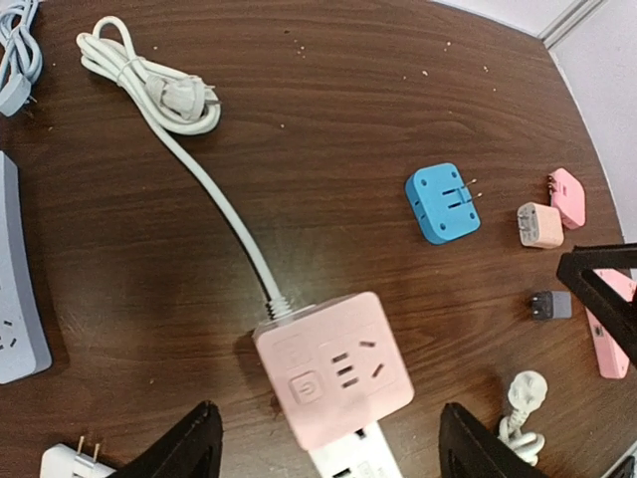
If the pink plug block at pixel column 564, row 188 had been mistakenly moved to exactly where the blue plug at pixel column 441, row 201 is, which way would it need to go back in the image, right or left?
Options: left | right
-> right
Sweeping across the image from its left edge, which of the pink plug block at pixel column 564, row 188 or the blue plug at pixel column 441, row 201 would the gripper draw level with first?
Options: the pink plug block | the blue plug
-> the blue plug
